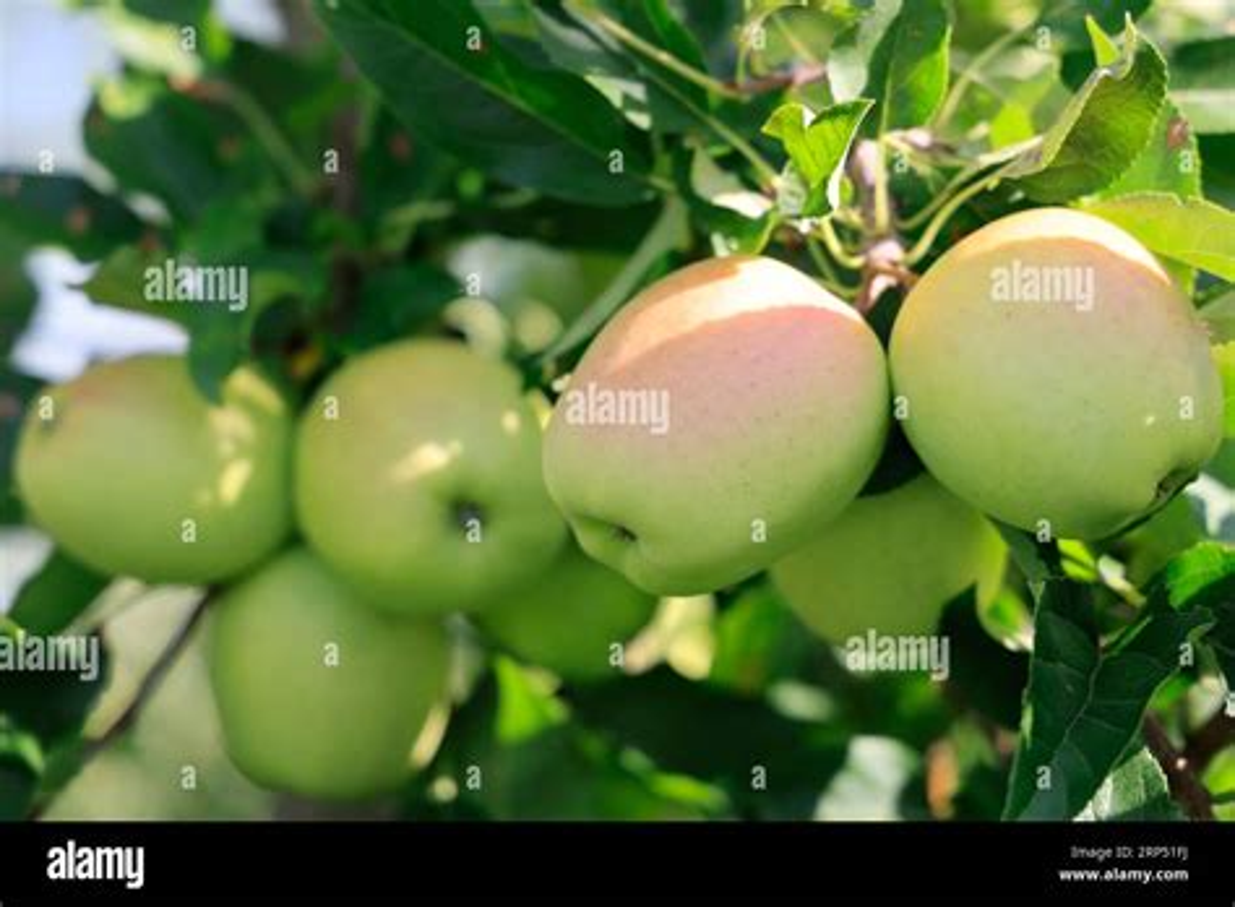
Q1. I'd like to know the width of the green apple at (717, 426). (in inches)
A1. About 3.0 inches across.

Q2. How far from the camera would you say the apple branch at (139, 694) is? (in inches)
A2. Somewhere near 31.1 inches.

Q3. Distance of the apple branch at (139, 694) relative to the green apple at (717, 426)? (in inches)
A3. Estimated: 9.7 inches.

